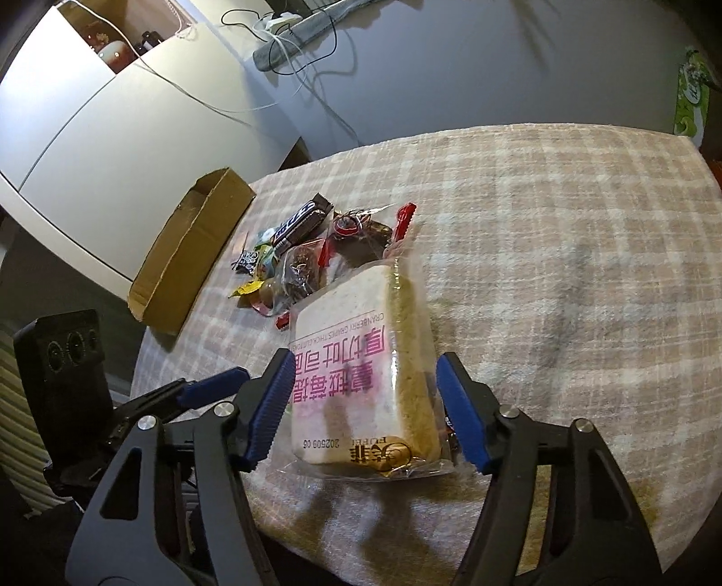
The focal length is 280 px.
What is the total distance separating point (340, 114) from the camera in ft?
2.234

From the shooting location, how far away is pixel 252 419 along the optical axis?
2.75 inches

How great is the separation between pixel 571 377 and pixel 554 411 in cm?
2.1

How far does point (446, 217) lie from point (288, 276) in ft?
0.447

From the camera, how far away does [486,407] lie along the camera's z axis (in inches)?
3.00

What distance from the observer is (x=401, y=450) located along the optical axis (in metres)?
0.091

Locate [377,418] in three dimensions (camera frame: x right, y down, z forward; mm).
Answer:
(6, 56, 106)

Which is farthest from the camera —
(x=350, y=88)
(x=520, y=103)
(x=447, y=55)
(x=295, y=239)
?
(x=350, y=88)

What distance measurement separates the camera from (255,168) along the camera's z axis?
66.0 cm

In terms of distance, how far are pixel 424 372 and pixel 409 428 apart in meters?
0.028

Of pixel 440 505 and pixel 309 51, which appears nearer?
pixel 440 505

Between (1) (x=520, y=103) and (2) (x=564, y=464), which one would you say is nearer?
(2) (x=564, y=464)

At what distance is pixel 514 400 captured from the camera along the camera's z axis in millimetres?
125

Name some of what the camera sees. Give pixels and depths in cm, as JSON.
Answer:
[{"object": "open cardboard box", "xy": [194, 244], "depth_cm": 32.7}, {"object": "checked cloth", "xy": [564, 226], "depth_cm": 15.6}]

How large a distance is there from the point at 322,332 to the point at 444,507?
0.126m

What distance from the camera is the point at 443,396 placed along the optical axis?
0.100 meters

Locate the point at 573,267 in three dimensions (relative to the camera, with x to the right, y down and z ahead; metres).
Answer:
(0.136, -0.011, 0.142)

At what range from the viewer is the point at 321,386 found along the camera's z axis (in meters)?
0.135
